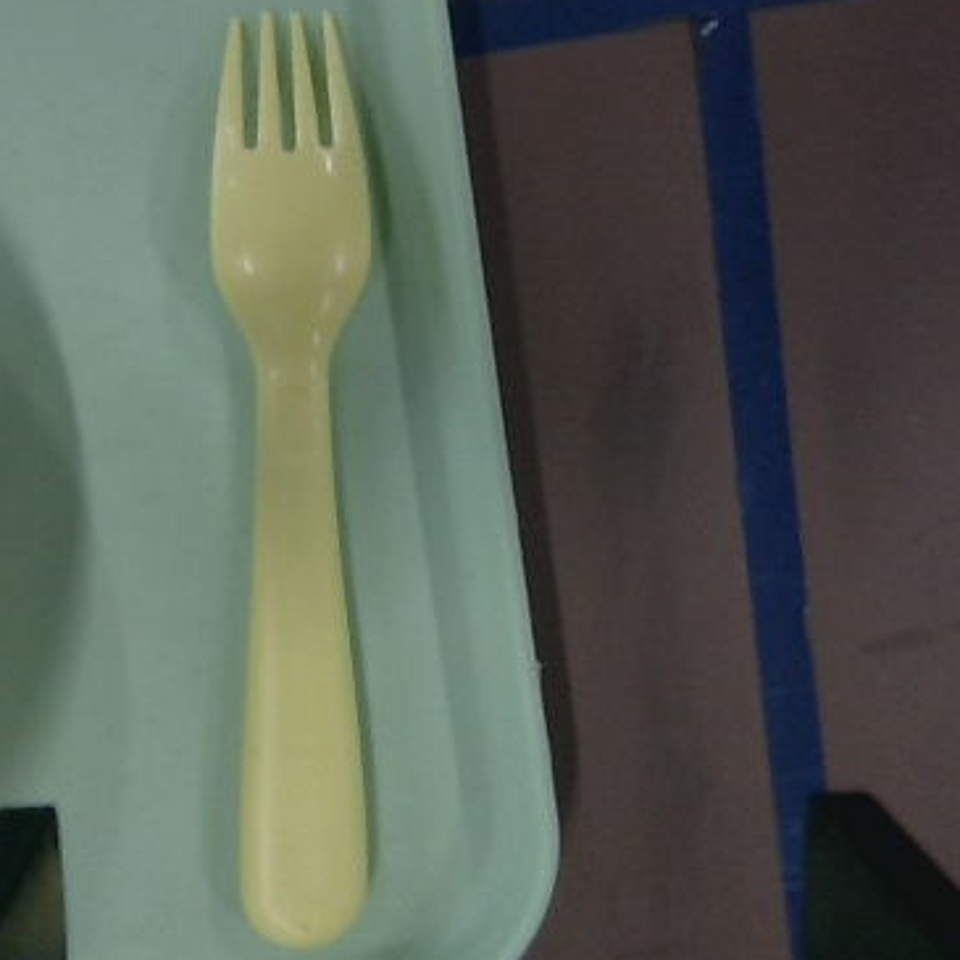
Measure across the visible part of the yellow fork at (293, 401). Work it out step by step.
Actual size ≈ 16.0 cm
Edges: (293, 14), (293, 948)
Apparent size = 948 - 14 = 934 px
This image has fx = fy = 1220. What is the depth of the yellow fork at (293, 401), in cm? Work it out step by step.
Depth = focal length · actual size / apparent size = 1220 · 16.0 / 934 = 20.9 cm
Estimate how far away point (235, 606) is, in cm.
21.3
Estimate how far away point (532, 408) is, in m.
0.213
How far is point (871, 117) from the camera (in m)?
0.209
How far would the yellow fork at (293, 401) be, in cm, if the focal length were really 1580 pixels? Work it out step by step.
Depth = focal length · actual size / apparent size = 1580 · 16.0 / 934 = 27.1 cm
